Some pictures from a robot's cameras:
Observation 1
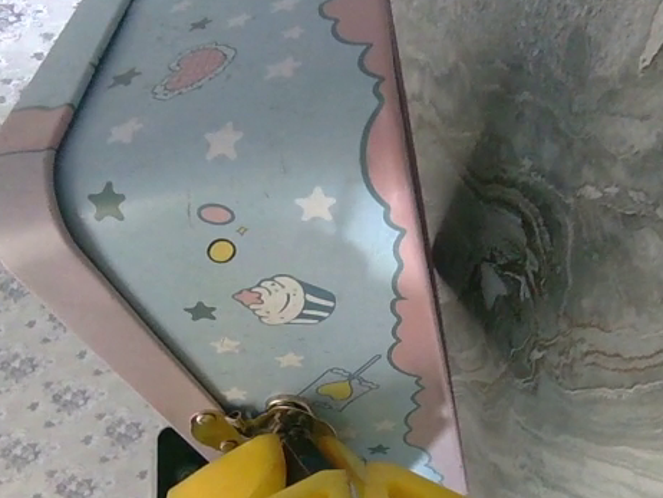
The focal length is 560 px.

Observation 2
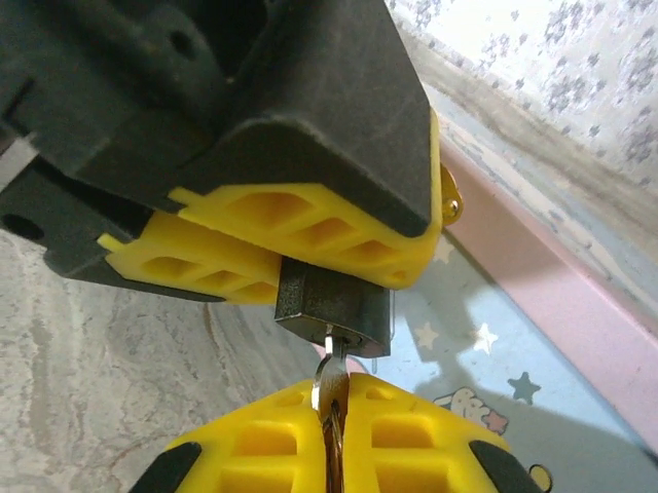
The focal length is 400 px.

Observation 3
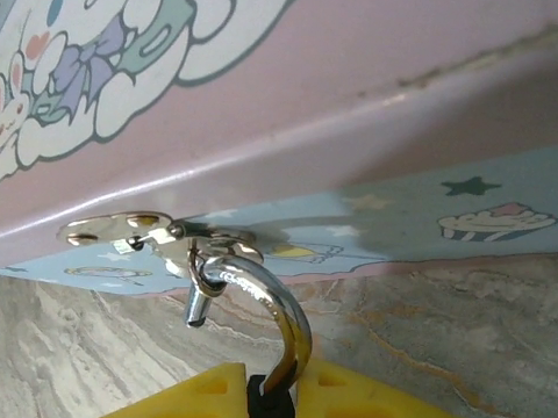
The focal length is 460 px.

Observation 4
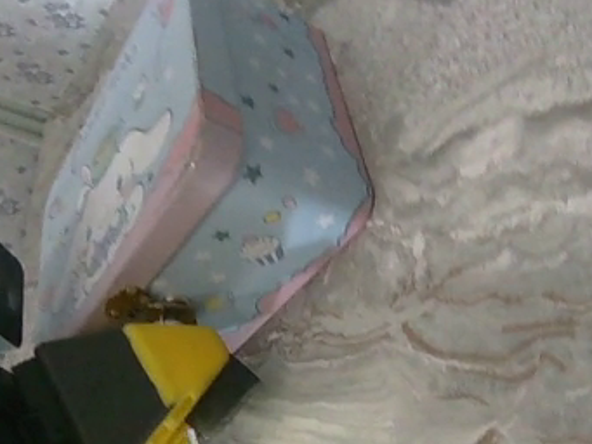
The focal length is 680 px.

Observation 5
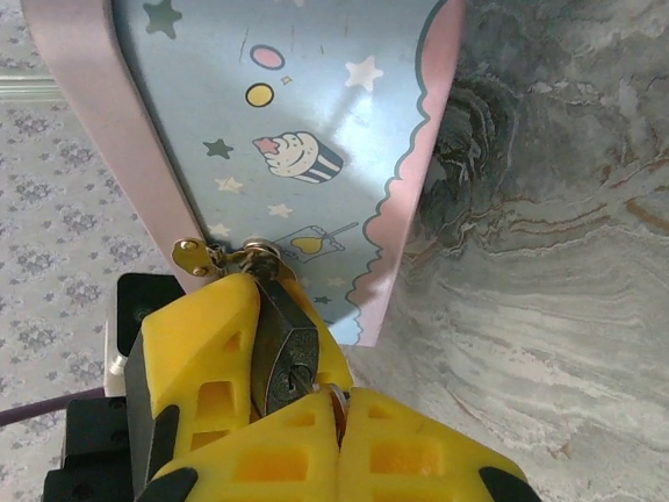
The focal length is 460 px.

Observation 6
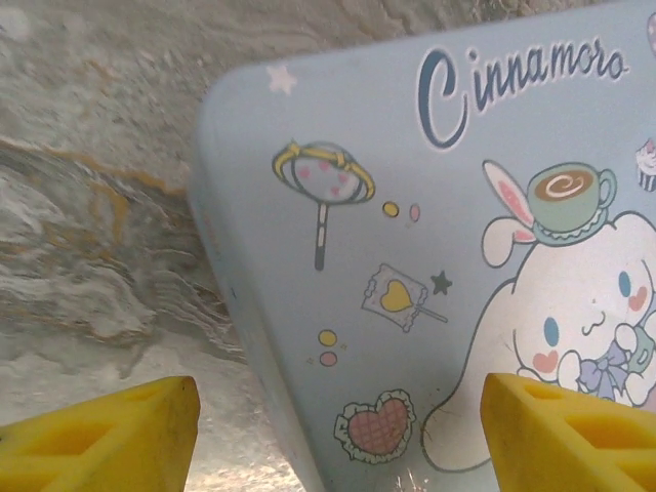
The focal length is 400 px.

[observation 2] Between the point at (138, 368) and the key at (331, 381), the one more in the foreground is the key at (331, 381).
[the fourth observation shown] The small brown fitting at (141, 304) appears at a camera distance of 25.6 cm.
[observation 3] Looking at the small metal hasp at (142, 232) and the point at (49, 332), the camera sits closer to the small metal hasp at (142, 232).
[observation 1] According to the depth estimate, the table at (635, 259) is 13.2 cm from the camera.
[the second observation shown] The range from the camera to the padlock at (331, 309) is 7.9 cm.
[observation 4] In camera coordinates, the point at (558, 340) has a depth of 17.8 cm.
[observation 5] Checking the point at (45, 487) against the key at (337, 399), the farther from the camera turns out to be the point at (45, 487).
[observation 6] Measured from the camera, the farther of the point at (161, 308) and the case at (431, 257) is the point at (161, 308).
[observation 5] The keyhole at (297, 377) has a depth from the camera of 11.6 cm.
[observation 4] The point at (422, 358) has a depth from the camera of 21.4 cm.
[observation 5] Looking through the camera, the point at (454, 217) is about 20.4 cm away.
